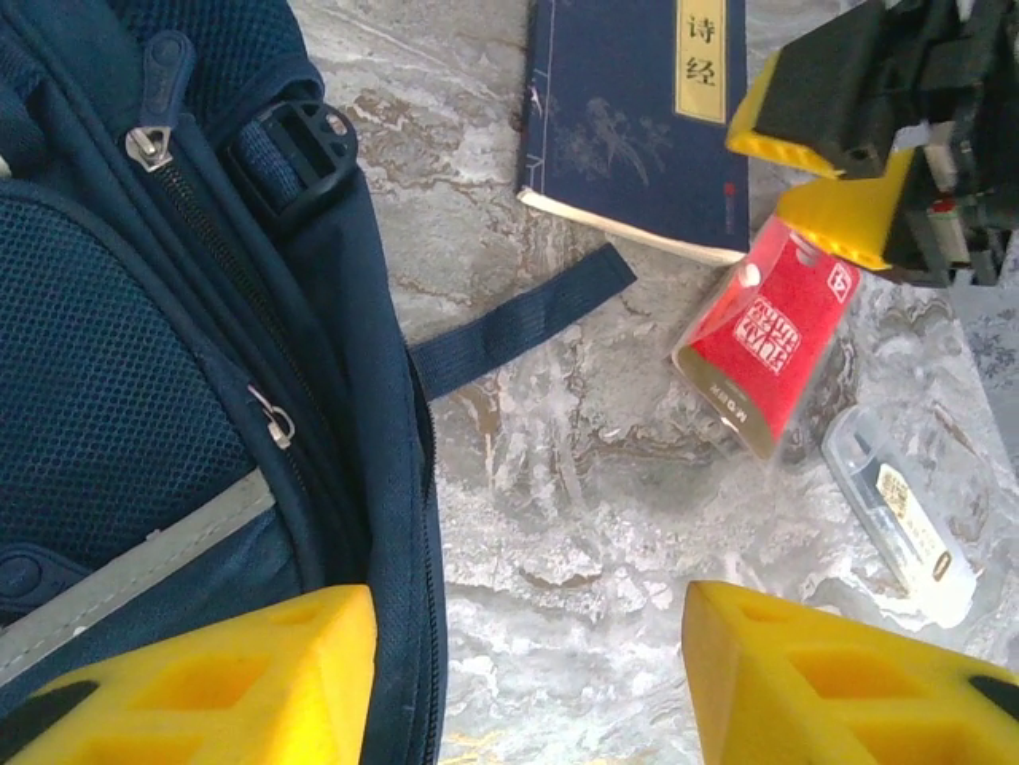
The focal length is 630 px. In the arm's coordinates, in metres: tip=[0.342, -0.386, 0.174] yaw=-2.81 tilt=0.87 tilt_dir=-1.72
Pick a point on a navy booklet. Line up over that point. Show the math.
Navy booklet: pixel (634, 80)
Going straight down, the gripper lands at: (394, 602)
Gap right in the image: about 0.134 m
Gap up in the image: about 0.261 m
Image right, in the arm's axes = (cos(yaw), sin(yaw)) = (cos(-2.81), sin(-2.81)) = (-0.946, -0.326)
Image up, in the arm's axes = (-sin(yaw), cos(yaw)) = (0.326, -0.946)
Move = gap right * image right + gap up * image up = 0.134 * (-0.946, -0.326) + 0.261 * (0.326, -0.946) = (-0.042, -0.291) m
Target = tip + move = (0.342, -0.386) + (-0.042, -0.291) = (0.300, -0.677) m
Length of the move = sqrt((-0.042)^2 + (-0.291)^2) = 0.294 m
Already lined up (within 0.02 m)? 0.294 >= 0.02, so no
